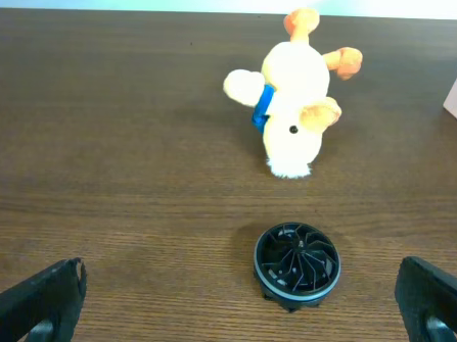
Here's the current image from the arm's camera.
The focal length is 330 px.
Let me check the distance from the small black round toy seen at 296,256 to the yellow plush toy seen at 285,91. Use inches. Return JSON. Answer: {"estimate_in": 5.4}
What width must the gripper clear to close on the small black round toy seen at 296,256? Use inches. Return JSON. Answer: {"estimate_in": 2.0}
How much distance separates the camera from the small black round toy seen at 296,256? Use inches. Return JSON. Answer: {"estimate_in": 7.8}
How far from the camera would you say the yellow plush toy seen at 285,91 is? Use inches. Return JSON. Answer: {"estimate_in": 10.8}
